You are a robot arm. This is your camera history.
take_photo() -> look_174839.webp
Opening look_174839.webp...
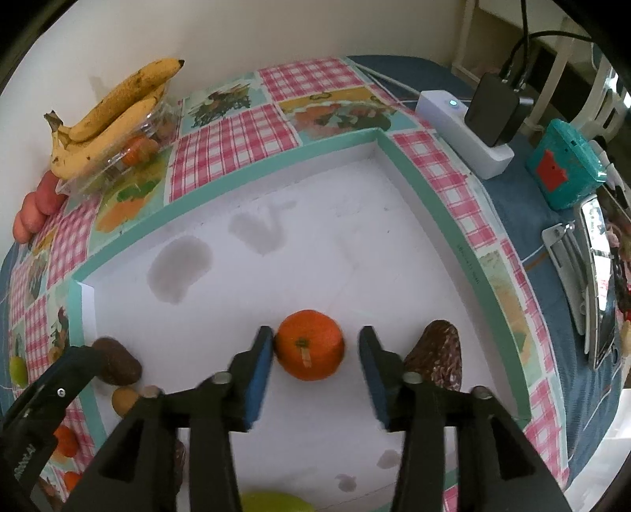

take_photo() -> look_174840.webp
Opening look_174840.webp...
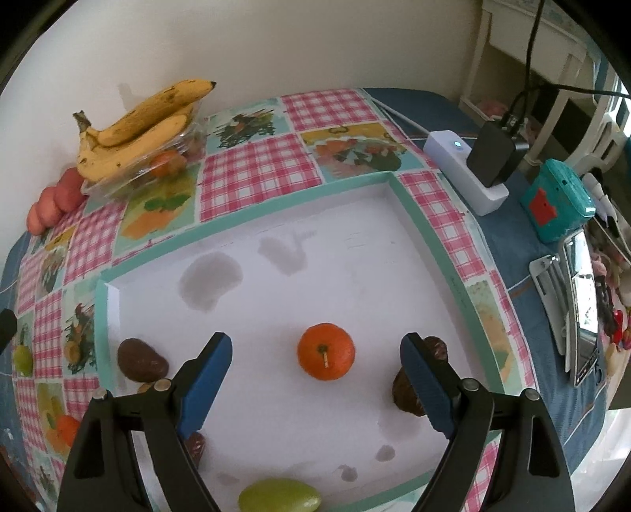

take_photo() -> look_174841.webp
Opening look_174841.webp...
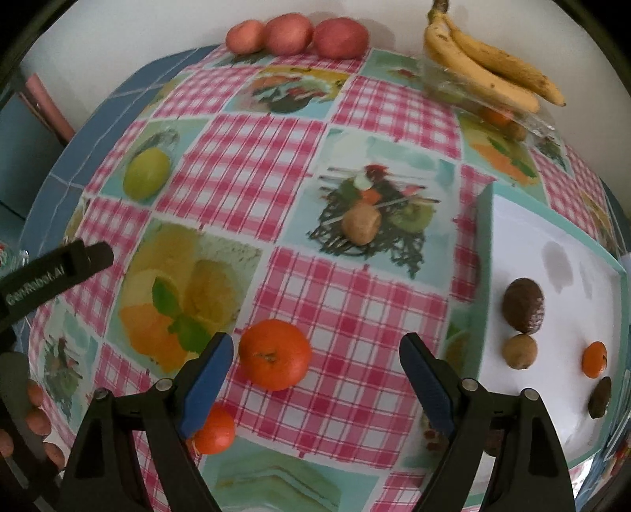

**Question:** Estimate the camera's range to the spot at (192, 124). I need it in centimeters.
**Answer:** 19.6 centimeters.

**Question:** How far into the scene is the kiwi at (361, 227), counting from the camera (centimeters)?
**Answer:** 13.5 centimeters.

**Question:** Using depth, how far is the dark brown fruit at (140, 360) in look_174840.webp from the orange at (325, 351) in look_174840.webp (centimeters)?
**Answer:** 13.2 centimeters.

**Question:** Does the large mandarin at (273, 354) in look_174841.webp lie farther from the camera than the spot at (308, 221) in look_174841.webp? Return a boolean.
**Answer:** False

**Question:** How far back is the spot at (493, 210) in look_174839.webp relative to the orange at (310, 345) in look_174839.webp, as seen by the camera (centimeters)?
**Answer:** 5.2 centimeters.

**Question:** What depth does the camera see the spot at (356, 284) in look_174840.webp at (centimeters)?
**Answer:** 17.4 centimeters.

